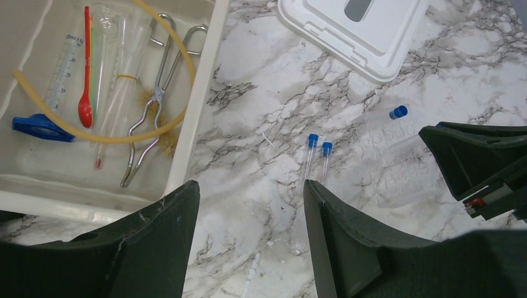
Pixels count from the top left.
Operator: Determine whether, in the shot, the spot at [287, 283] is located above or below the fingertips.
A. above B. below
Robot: B
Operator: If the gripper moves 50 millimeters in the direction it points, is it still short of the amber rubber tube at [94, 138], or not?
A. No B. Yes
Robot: B
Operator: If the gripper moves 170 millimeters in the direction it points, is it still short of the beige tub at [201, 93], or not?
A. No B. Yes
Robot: A
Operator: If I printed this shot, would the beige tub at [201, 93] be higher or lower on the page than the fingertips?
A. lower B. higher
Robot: B
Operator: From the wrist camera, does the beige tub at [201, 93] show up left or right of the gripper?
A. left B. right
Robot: A
